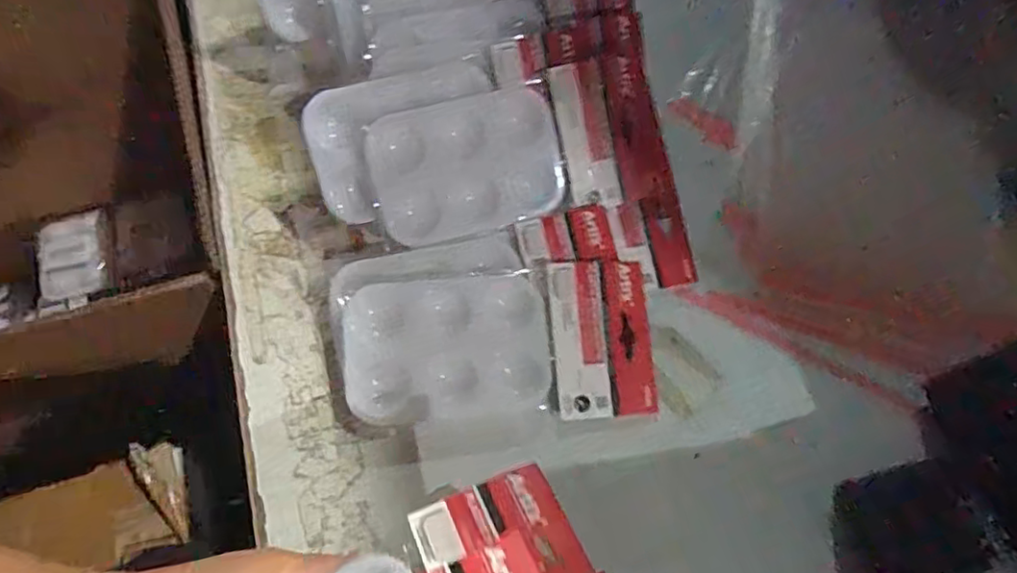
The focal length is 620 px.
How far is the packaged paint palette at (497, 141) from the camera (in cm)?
41.9
